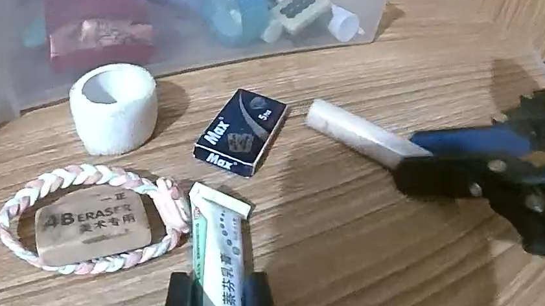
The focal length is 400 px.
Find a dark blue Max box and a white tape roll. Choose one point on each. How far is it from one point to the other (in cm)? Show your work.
Dark blue Max box: pixel (241, 134), depth ~ 17.6 cm
White tape roll: pixel (113, 108), depth ~ 15.7 cm
Gap in the image plane ~ 5.4 cm
Depth gap = 17.6 - 15.7 = 1.9 cm
Total distance = sqrt(gap in the image plane**2 + depth gap**2) = sqrt(5.4**2 + 1.9**2) = 5.7 cm
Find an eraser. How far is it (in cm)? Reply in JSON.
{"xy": [89, 228], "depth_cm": 13.0}
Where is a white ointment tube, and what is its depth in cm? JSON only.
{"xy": [221, 240], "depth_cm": 13.2}
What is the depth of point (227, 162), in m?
0.17
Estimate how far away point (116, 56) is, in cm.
19.0
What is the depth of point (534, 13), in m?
0.28
